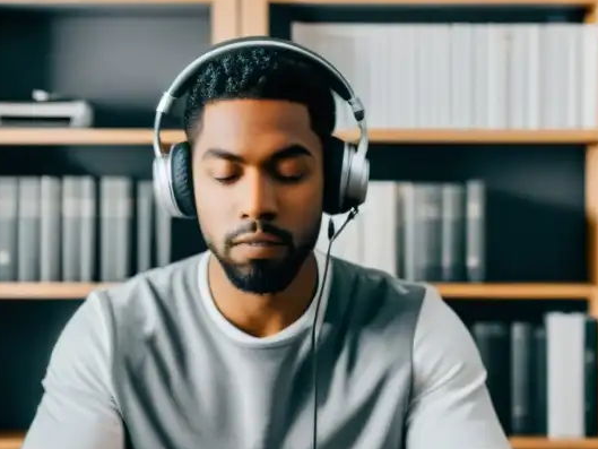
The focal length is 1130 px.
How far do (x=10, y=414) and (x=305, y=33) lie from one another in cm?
121

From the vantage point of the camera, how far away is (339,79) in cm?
144

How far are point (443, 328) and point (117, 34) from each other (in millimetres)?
1581

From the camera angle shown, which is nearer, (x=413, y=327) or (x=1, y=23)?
(x=413, y=327)

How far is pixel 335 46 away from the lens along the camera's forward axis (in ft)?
8.52

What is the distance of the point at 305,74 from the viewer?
5.09 ft

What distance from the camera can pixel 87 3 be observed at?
8.58 ft

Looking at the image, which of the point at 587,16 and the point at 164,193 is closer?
the point at 164,193

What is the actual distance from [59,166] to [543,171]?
1232mm

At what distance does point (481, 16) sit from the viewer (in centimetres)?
277

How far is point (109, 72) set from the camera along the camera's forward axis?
9.41 ft

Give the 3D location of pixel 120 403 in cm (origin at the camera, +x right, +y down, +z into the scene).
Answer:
(-24, 24, 151)

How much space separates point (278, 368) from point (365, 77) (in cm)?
119

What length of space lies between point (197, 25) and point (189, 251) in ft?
1.90

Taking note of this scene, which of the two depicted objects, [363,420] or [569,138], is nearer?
[363,420]

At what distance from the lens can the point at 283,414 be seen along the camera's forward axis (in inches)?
60.1

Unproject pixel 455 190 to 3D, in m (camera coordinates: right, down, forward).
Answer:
(0.36, -0.08, 2.60)

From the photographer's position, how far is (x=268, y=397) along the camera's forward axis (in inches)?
59.9

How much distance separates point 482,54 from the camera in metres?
2.61

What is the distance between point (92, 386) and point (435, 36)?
141 centimetres

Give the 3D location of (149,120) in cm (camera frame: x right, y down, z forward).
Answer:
(-38, -26, 285)
